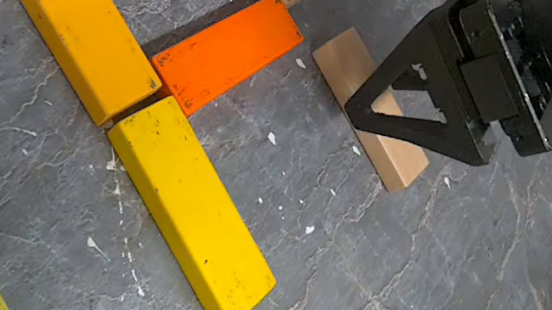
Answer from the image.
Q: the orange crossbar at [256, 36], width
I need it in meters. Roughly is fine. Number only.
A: 0.03
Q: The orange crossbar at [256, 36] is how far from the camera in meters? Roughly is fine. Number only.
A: 0.29
